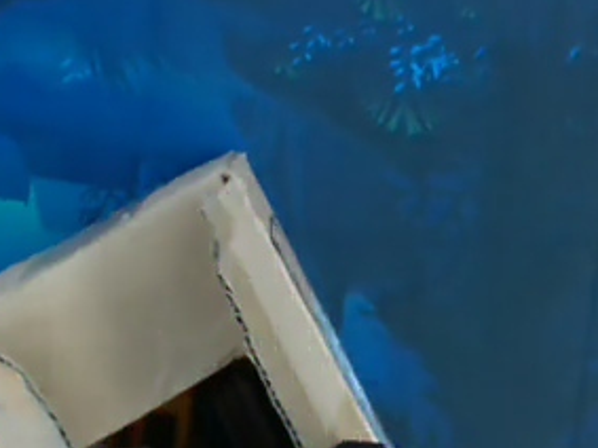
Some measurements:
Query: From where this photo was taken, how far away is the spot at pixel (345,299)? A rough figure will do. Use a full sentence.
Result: The camera sees the spot at pixel (345,299) at a depth of 18 in.
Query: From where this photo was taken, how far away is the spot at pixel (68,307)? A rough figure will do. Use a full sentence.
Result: The camera sees the spot at pixel (68,307) at a depth of 12 in.
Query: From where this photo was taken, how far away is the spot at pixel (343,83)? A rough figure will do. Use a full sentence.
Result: The camera sees the spot at pixel (343,83) at a depth of 17 in.
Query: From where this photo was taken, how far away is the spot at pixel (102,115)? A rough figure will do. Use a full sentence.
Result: The camera sees the spot at pixel (102,115) at a depth of 17 in.
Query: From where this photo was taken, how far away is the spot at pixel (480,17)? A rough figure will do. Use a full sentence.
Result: The camera sees the spot at pixel (480,17) at a depth of 17 in.
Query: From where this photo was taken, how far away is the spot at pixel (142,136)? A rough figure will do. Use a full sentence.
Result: The camera sees the spot at pixel (142,136) at a depth of 17 in.
